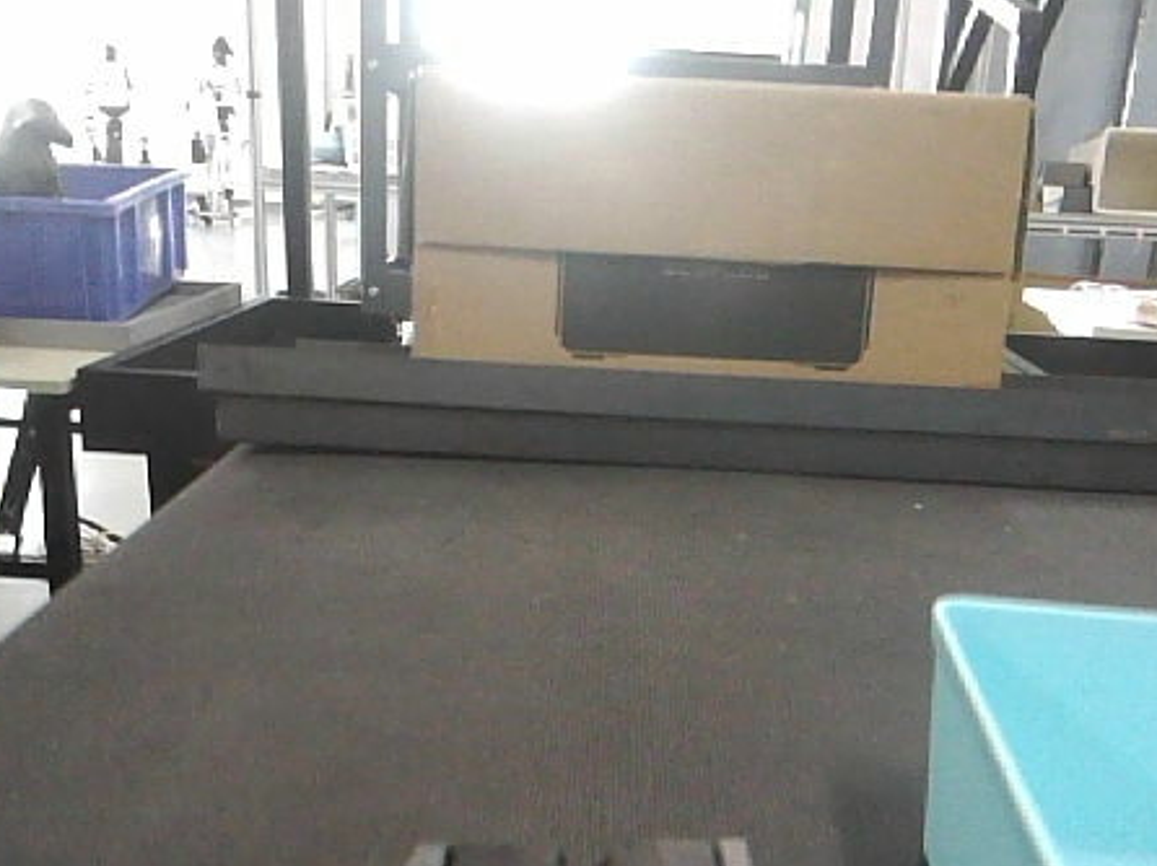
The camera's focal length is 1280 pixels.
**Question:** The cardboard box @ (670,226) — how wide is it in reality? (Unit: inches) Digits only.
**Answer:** 8.6

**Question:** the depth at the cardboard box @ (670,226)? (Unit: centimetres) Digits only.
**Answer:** 99.7

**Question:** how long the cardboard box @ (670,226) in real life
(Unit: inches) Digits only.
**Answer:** 18.3

